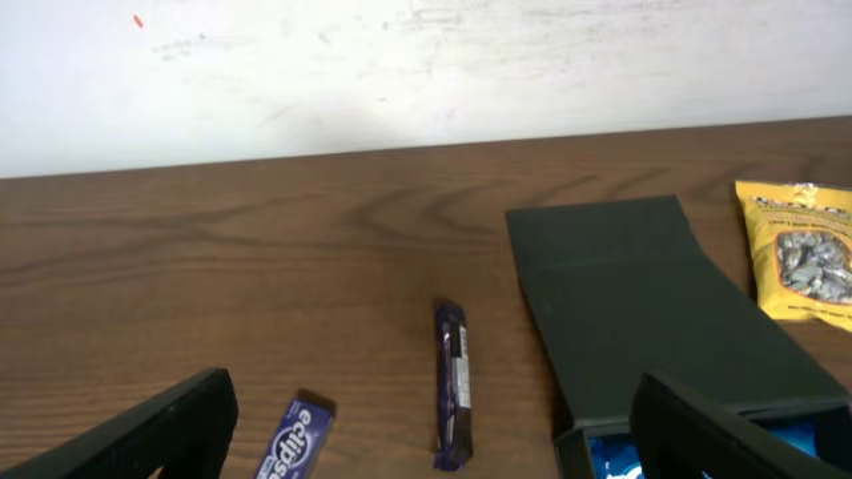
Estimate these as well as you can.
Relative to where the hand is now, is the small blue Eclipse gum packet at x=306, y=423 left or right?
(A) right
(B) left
B
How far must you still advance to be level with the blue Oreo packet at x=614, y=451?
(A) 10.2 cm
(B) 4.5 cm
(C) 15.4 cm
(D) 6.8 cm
C
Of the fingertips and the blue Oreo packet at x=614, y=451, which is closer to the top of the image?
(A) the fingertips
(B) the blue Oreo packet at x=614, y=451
A
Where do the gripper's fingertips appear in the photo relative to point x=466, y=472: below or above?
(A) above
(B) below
A
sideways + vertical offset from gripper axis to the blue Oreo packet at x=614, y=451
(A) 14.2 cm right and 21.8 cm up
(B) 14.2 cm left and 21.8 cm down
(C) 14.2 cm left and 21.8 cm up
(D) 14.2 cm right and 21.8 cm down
D
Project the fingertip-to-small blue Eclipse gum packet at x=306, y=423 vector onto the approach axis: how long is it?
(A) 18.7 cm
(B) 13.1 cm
A
